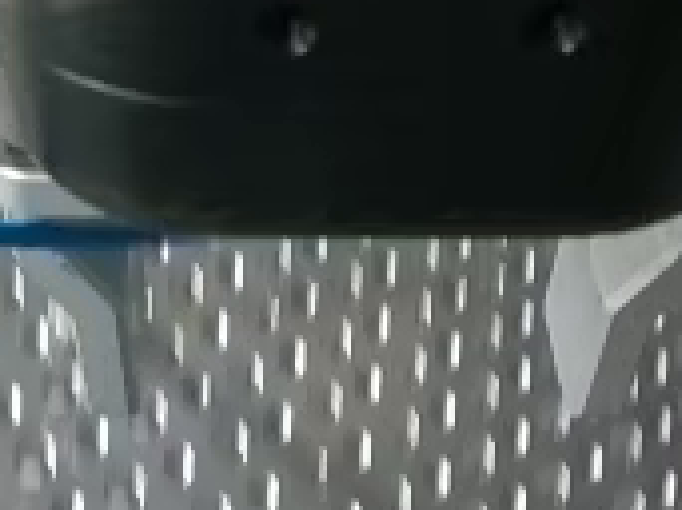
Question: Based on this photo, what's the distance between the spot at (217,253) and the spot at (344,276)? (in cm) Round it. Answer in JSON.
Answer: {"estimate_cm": 3}

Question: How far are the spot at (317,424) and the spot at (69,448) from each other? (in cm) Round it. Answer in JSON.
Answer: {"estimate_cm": 6}

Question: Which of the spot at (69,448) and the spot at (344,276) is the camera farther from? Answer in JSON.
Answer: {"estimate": "spot at (344,276)"}

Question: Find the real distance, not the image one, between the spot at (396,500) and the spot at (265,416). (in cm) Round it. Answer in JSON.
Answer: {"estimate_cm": 4}

